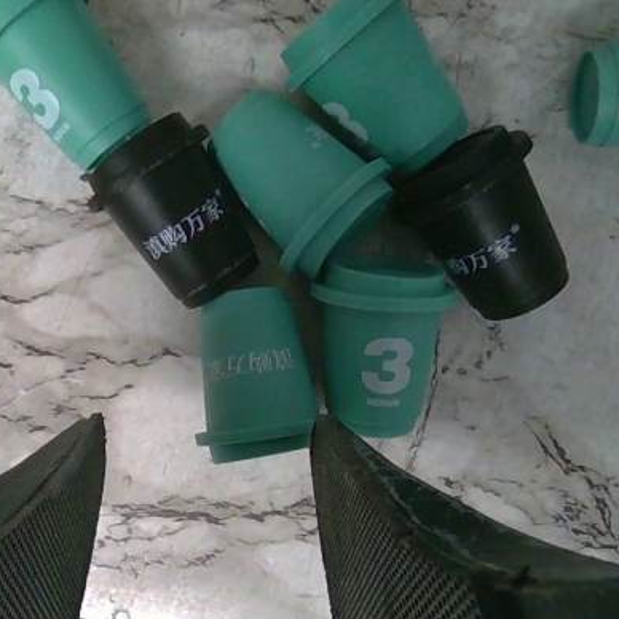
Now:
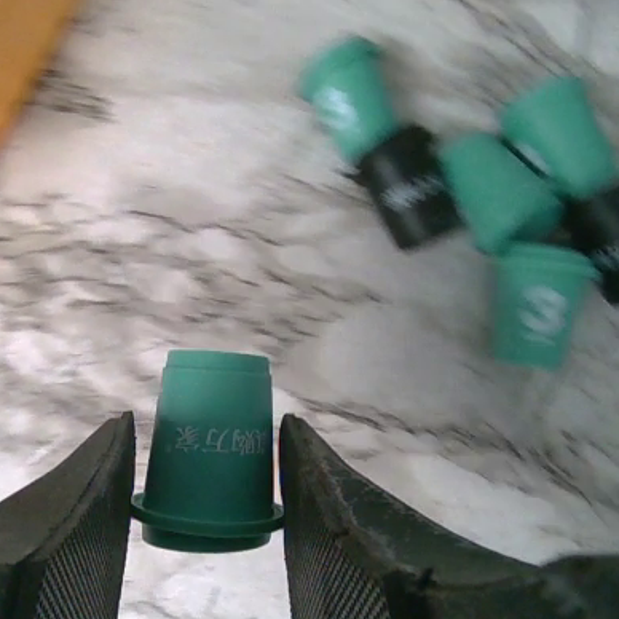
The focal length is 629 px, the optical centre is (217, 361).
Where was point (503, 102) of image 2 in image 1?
[290, 18]
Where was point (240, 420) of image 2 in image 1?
moved
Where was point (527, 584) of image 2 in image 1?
on the gripper
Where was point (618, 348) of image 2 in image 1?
[496, 356]
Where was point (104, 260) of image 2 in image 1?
out of view
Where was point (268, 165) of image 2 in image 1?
out of view
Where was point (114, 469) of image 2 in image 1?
on the gripper
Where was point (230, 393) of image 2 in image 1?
moved
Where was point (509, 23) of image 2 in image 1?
out of view
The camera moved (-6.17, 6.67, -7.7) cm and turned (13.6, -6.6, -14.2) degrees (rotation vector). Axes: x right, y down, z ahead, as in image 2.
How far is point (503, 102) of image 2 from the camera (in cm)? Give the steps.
In image 1: (290, 18)
Lens distortion: small
Corrected for the turn = (290, 18) rotated by (-13.6, 6.6, 14.2) degrees = (414, 219)
Shift in y = 219 − 102 = 117 px
Pixels from centre = 219 − 361 = -142 px
Depth = (focal length × move down − pixels from centre × move ahead) / shift = (629 × 6.67 − (-142) × (-7.7)) / 117 = (4195.43 − 1093.4) / 117 = 3102.03 / 117 = 26.5 cm
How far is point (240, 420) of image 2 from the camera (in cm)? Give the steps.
In image 1: it moved, so can't triangulate
Depth by eye ≈ 13.5 cm
